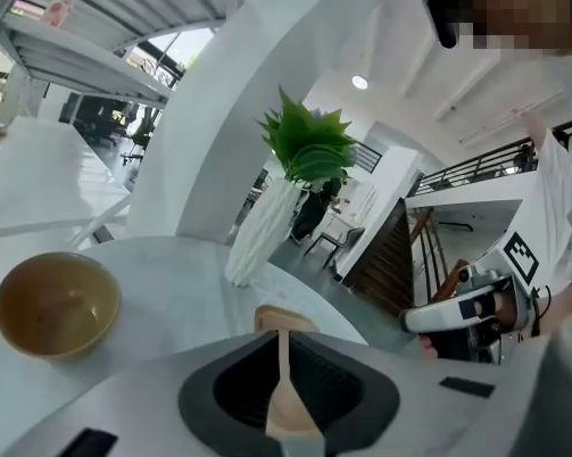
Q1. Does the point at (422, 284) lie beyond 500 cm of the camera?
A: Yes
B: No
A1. B

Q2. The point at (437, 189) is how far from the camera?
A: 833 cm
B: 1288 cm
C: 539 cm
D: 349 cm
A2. D

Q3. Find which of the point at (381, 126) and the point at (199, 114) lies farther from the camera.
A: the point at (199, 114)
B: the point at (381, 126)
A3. B

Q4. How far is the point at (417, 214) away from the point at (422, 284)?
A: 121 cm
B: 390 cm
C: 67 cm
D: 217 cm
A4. D

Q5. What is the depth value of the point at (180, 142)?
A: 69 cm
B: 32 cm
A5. B

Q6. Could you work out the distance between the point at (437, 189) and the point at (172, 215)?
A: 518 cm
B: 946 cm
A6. A

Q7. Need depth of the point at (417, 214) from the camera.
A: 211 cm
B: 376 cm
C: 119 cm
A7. B

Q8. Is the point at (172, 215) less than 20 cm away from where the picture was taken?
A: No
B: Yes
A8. A

